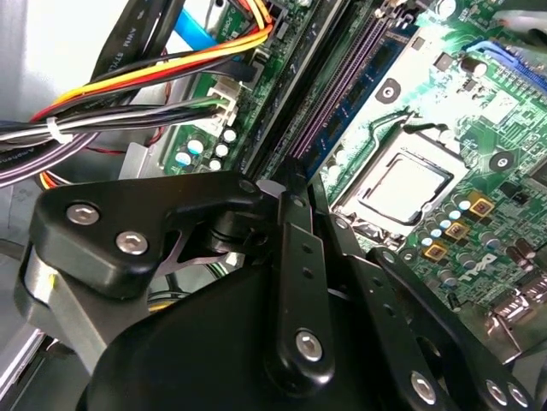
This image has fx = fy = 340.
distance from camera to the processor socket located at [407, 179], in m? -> ~0.176 meters.
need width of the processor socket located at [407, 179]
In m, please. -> ~0.055 meters.
